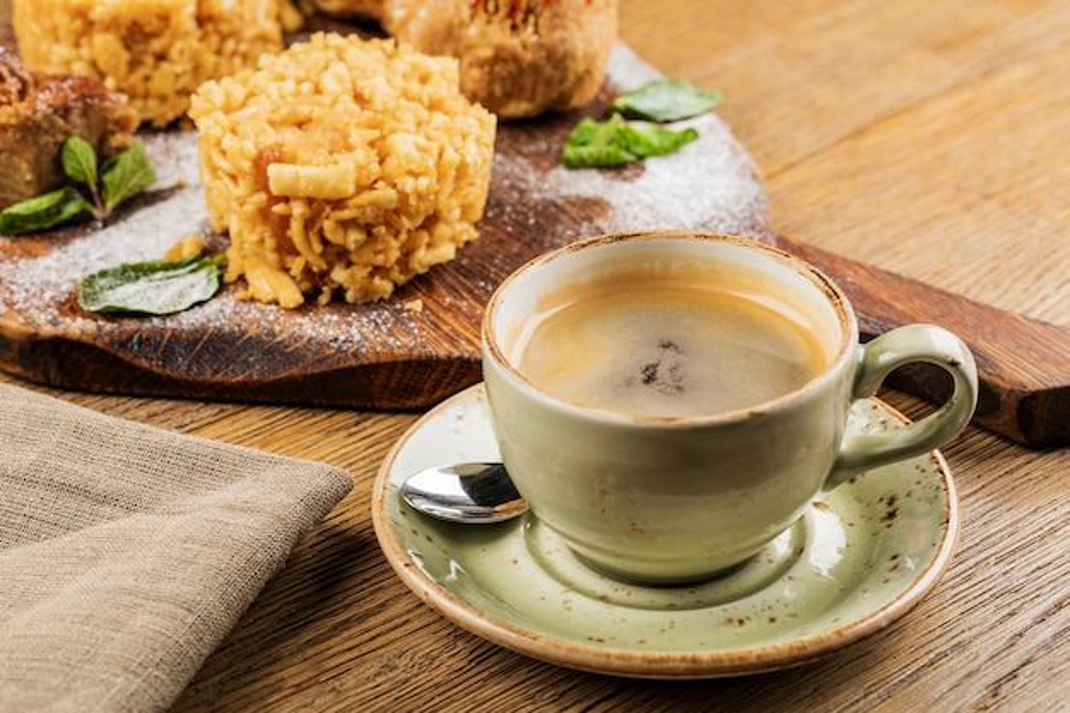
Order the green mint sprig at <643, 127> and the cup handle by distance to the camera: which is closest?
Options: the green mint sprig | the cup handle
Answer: the cup handle
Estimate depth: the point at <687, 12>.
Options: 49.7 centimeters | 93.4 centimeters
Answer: 93.4 centimeters
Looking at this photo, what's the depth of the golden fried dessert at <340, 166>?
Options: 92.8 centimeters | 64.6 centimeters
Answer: 64.6 centimeters
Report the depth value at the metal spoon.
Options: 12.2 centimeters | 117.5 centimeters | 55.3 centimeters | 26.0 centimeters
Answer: 55.3 centimeters
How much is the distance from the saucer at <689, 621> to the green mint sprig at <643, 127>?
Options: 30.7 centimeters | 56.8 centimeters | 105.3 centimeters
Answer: 30.7 centimeters
